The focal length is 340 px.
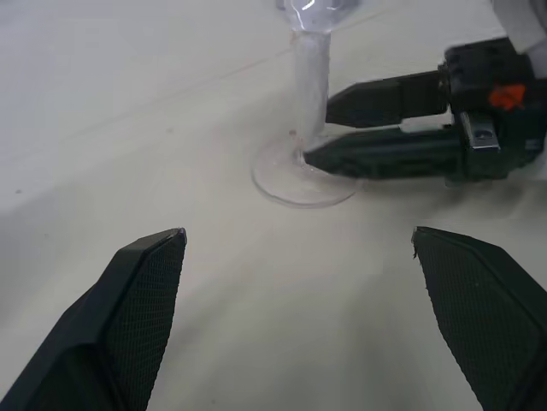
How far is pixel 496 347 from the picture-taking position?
67 mm

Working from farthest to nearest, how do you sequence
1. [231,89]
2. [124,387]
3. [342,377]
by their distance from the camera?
[231,89] → [342,377] → [124,387]

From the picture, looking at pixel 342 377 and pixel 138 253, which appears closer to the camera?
pixel 138 253

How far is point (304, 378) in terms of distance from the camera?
0.12 meters

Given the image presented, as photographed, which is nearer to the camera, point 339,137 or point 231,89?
point 339,137

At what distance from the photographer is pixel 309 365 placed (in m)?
0.13

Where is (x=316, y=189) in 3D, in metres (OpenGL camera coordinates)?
(0.025, 0.010, -0.196)

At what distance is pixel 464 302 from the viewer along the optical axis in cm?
7.7

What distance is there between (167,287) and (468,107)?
0.470 feet

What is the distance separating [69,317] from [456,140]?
152 mm

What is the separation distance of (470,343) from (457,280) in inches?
0.56

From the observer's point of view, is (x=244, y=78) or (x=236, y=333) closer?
(x=236, y=333)

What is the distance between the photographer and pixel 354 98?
0.643 ft

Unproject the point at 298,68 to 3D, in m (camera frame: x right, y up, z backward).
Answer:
(0.012, 0.063, -0.153)

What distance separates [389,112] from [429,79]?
1.06 inches

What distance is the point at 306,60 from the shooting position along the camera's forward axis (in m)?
0.15

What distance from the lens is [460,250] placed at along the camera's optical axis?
0.259 ft

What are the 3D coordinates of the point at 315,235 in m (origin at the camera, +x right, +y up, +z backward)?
(0.022, -0.014, -0.175)

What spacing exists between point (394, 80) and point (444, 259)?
13.8cm

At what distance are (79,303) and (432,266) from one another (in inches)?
3.37

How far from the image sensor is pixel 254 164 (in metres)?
0.21

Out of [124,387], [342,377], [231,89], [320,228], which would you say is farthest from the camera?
[231,89]

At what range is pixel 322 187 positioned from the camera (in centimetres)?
19.7
